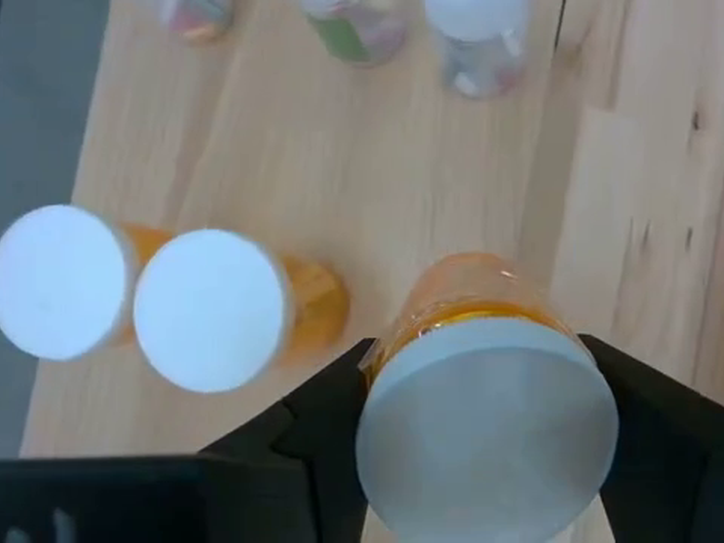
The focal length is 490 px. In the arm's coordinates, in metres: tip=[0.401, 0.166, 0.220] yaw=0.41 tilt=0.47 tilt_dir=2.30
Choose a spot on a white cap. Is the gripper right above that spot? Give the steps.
White cap: at (487, 436)
Spot straight below the gripper: (472, 361)
Gap right in the image ~ 0.005 m
Gap up in the image ~ -0.009 m
Image right, in the arm's axes = (cos(yaw), sin(yaw)) = (cos(0.41), sin(0.41)) = (0.917, 0.399)
Image up, in the arm's axes = (-sin(yaw), cos(yaw)) = (-0.399, 0.917)
Move = gap right * image right + gap up * image up = 0.005 * (0.917, 0.399) + (-0.009) * (-0.399, 0.917) = (0.008, -0.006) m
New position = tip + move = (0.401, 0.166) + (0.008, -0.006) = (0.409, 0.160) m
Length of the move = sqrt(0.008**2 + (-0.006)**2) = 0.010 m
Lined up (within 0.02 m)? 0.010 < 0.02, so yes
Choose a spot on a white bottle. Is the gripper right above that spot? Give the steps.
White bottle: at (480, 27)
Spot straight below the gripper: (472, 361)
Gap right in the image ~ 0.002 m
Gap up in the image ~ 0.104 m
Image right, in the arm's axes = (cos(yaw), sin(yaw)) = (cos(0.41), sin(0.41)) = (0.917, 0.399)
Image up, in the arm's axes = (-sin(yaw), cos(yaw)) = (-0.399, 0.917)
Move = gap right * image right + gap up * image up = 0.002 * (0.917, 0.399) + 0.104 * (-0.399, 0.917) = (-0.040, 0.096) m
New position = tip + move = (0.401, 0.166) + (-0.040, 0.096) = (0.361, 0.262) m
Length of the move = sqrt((-0.040)**2 + 0.096**2) = 0.104 m
Lined up (within 0.02 m)? 0.104 >= 0.02, so no
